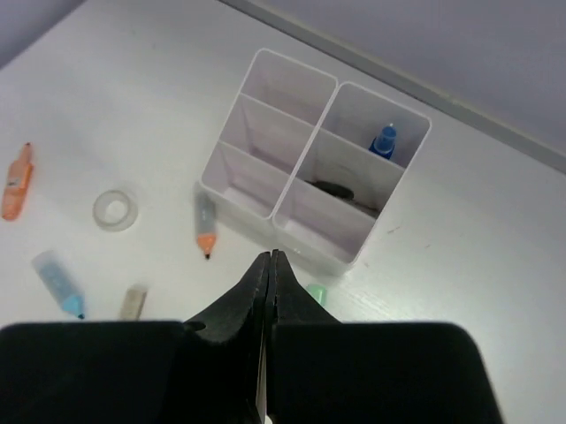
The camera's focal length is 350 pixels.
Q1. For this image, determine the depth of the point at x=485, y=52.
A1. Approx. 42.4 centimetres

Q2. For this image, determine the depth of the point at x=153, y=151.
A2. Approx. 48.4 centimetres

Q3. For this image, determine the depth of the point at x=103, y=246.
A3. Approx. 43.6 centimetres

